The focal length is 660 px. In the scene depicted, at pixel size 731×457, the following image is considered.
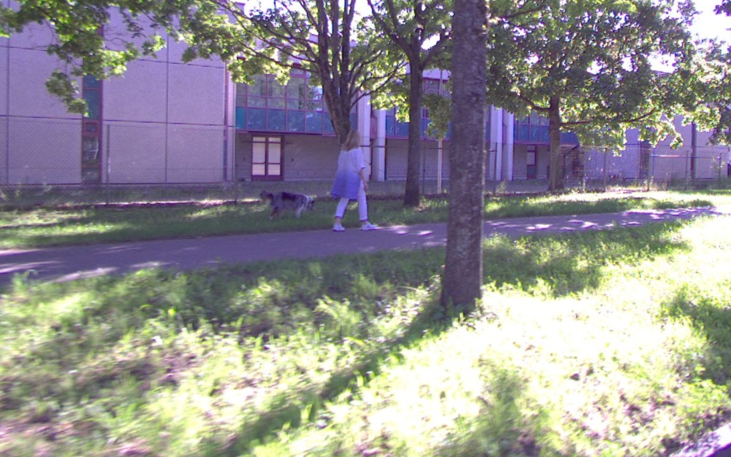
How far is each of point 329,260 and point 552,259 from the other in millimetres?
2860

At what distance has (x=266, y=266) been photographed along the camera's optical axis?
749 cm

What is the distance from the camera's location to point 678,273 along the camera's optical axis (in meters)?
8.27

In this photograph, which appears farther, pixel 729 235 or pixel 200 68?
pixel 200 68

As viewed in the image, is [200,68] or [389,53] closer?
[389,53]

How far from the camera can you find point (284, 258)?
7.76m

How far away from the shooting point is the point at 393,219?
12.4m

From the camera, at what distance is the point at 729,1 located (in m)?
12.8

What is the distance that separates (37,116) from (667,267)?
23.4 meters

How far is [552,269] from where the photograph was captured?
801 cm

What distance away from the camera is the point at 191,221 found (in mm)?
11079

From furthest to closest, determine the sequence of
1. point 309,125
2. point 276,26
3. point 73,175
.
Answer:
point 309,125
point 73,175
point 276,26

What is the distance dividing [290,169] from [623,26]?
23280 mm

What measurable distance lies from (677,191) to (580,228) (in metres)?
13.1

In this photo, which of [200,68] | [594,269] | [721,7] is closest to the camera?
[594,269]

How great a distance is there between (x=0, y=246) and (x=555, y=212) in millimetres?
10811

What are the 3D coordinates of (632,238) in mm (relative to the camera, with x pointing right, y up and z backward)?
(4334, -167, -10576)

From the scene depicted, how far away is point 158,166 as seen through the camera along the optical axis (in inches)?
1089

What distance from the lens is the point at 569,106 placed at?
28.0 m

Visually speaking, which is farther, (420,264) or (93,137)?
(93,137)

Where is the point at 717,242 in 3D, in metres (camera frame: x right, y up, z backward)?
(5.99, -0.25, -11.02)

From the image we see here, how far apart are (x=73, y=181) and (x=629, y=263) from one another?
22.8 m

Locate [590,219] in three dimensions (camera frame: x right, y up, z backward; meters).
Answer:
(4.71, 0.19, -13.68)
